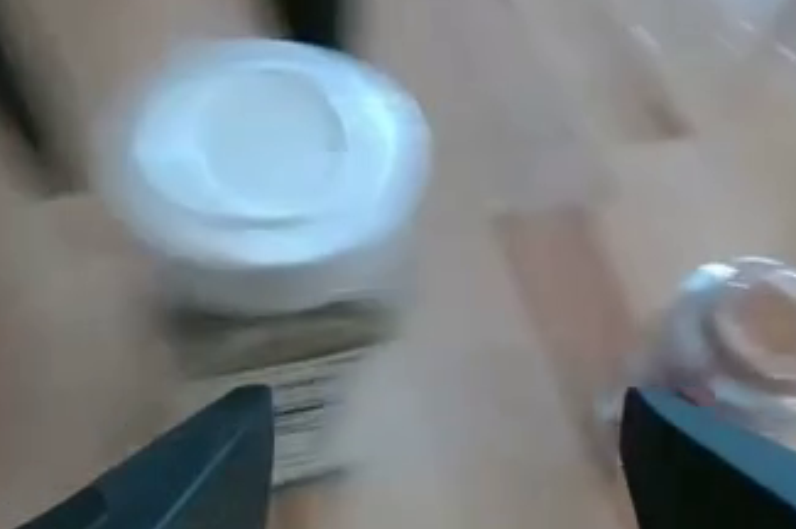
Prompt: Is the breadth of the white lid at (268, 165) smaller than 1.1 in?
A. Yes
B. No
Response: B

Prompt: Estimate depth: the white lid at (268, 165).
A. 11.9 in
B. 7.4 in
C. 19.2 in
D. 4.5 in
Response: D

